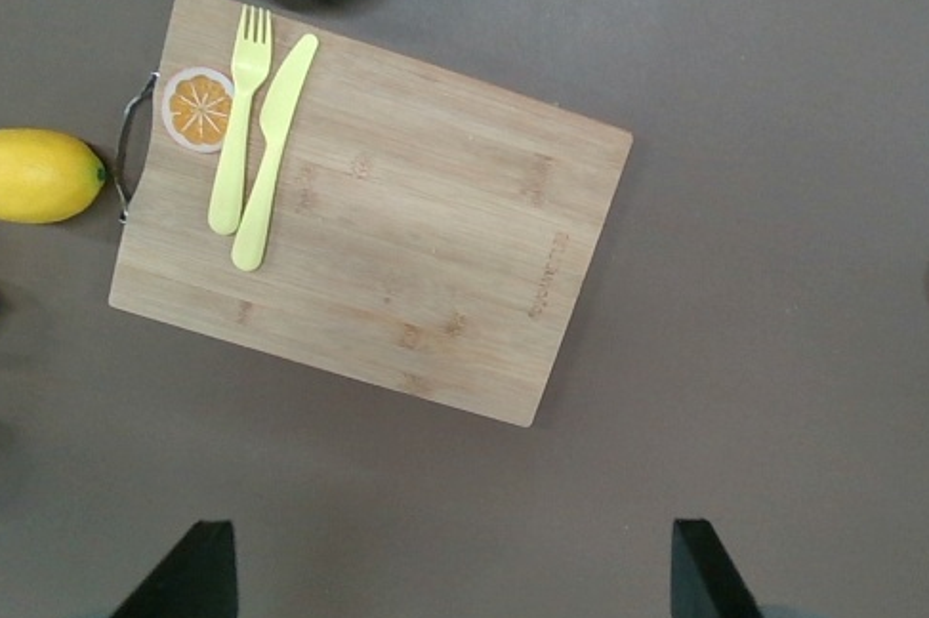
### Looking at the orange seen at (x=197, y=100), how wide is it (cm)? Answer in a sentence.
From the image, the width of the orange seen at (x=197, y=100) is estimated at 4.4 centimeters.

### Tell me the distance from the viewpoint to the orange seen at (x=197, y=100). Give it in cm. Answer in a sentence.
The camera is separated from the orange seen at (x=197, y=100) by 50.4 centimeters.

### Could you tell me how far apart the orange seen at (x=197, y=100) and the yellow knife seen at (x=281, y=100) really are (cm)? Answer in a sentence.
As the crow flies, the orange seen at (x=197, y=100) to the yellow knife seen at (x=281, y=100) is 5.7 centimeters.

